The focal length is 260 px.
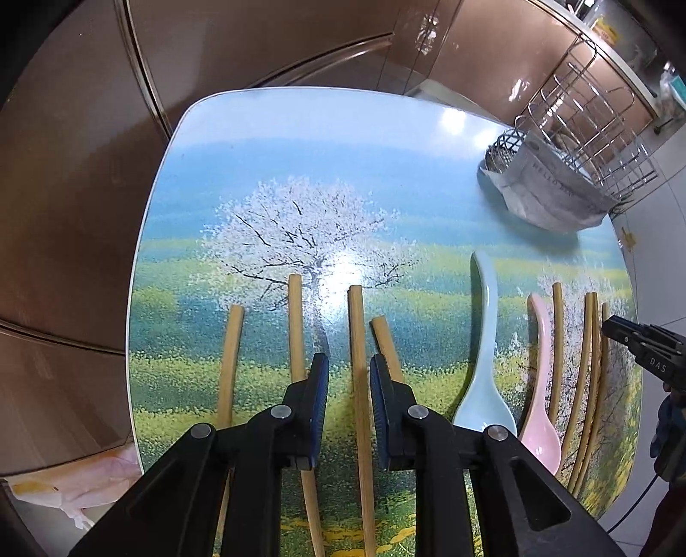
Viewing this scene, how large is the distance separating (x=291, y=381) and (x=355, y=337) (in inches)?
1.72

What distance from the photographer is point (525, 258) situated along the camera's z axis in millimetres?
190

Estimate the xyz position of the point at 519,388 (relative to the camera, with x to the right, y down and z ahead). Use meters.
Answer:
(0.127, 0.072, 0.157)

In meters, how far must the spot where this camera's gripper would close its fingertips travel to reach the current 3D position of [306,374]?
0.026

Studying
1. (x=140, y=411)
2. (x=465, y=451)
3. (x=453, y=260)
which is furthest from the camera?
(x=453, y=260)

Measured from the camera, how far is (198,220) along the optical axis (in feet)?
0.500

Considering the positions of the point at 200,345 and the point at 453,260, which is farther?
the point at 453,260

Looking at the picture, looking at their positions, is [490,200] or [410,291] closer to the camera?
[410,291]

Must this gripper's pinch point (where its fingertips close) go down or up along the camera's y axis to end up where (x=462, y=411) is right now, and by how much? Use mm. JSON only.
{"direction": "down", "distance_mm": 34}

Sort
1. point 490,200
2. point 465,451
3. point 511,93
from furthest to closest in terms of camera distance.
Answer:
point 511,93 > point 490,200 > point 465,451

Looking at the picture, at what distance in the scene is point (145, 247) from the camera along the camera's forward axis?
0.461ft

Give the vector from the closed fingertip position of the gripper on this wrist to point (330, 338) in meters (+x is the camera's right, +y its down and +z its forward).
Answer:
(-0.009, -0.009, 0.016)

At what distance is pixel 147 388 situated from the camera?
0.118m

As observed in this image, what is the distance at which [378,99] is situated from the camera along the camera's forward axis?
21.6 cm

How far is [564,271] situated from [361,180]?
214 millimetres

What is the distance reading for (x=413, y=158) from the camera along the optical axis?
19.7cm

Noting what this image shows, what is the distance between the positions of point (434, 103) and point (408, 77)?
0.729m

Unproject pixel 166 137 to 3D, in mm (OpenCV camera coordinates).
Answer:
(-190, -161, 193)

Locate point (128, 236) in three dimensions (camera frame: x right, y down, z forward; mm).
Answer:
(-252, -64, 221)

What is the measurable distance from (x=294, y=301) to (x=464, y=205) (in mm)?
153

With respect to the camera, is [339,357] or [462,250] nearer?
[339,357]

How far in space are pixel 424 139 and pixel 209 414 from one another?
27.1cm

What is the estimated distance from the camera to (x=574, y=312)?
0.186 m

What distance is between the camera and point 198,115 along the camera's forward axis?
17.8 cm

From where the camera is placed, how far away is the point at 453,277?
0.561ft

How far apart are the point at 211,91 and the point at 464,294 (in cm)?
32.2

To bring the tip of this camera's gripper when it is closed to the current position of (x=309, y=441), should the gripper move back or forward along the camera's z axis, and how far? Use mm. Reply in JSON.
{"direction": "back", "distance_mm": 64}
